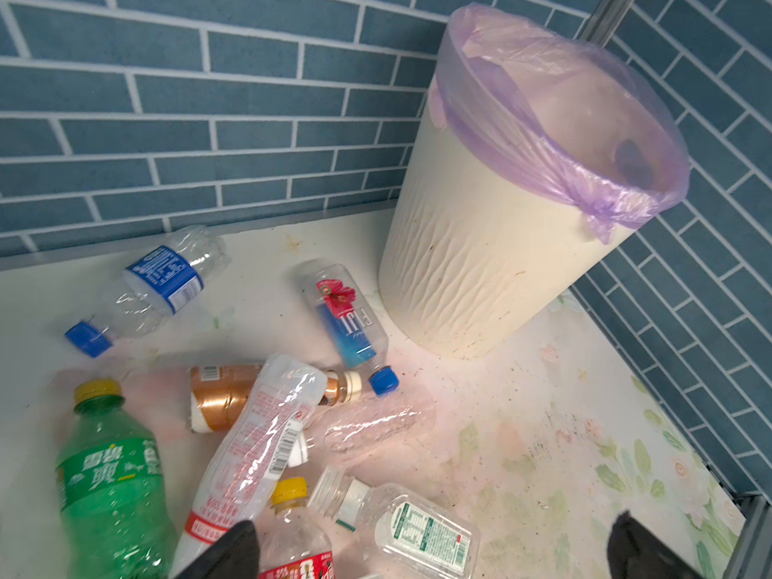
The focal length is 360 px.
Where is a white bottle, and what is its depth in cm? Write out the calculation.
Position in the image: (404, 528)
Endpoints: (317, 485), (475, 562)
Apparent size = sqrt((475 - 317)**2 + (562 - 485)**2) = 176 px
Real size ~ 16.3 cm
Depth = focal length * real size / apparent size = 360 * 16.3 / 176 = 33.3 cm
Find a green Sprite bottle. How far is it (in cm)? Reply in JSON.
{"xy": [117, 524], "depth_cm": 25.5}
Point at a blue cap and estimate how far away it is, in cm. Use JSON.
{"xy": [85, 335], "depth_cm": 32.2}
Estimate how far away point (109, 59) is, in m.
0.30
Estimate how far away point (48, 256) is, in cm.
38.9
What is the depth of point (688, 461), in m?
0.60
